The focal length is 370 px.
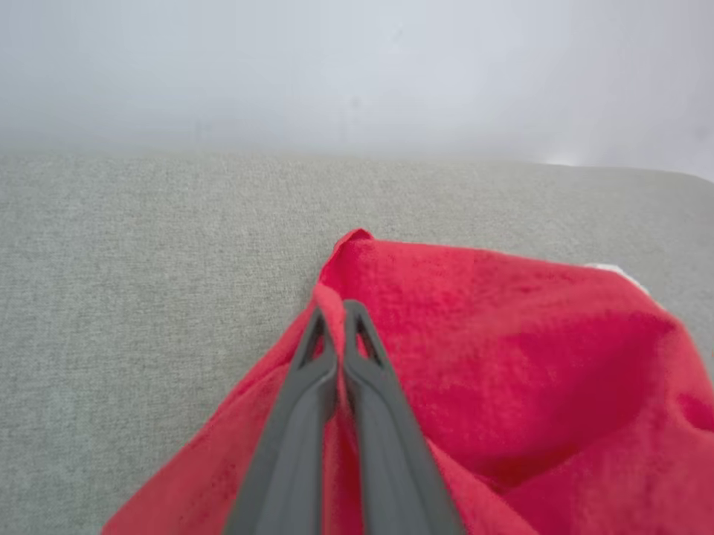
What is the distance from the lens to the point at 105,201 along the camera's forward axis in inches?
7.34

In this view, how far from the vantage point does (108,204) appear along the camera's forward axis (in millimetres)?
186

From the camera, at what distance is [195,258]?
0.18 m

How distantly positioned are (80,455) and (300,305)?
0.10 metres

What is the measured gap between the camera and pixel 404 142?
0.57 meters

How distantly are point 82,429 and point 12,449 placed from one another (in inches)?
0.87

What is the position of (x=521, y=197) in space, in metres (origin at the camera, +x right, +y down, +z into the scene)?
(0.129, -0.056, 0.296)

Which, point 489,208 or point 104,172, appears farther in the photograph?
point 489,208

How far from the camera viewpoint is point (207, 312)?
0.539ft

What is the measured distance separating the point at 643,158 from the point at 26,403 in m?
1.00

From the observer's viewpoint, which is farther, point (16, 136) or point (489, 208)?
point (16, 136)

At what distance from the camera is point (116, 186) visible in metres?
0.20

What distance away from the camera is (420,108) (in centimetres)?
51.8

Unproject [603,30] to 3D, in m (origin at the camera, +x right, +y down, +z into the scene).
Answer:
(0.322, -0.309, 0.475)

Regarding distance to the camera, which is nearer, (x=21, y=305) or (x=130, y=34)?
(x=21, y=305)

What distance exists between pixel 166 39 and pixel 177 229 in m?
0.28

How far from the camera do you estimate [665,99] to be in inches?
24.52

